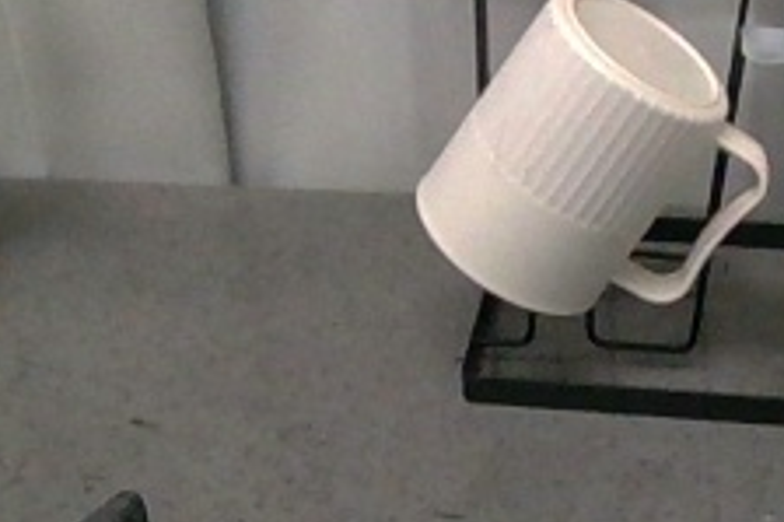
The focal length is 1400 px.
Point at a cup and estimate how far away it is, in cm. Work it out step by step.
Position in the image: (596, 120)
Edges: (512, 299), (690, 47)
Apparent size = sqrt((690 - 512)^2 + (299 - 47)^2) = 309 px
True size: about 11.4 cm
Distance from the camera = focal length * true size / apparent size = 1400 * 11.4 / 309 = 51.7 cm
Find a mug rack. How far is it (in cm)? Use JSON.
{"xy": [768, 341], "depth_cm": 59.1}
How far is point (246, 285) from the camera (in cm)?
63.6
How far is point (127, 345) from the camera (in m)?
0.597
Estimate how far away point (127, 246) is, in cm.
66.4
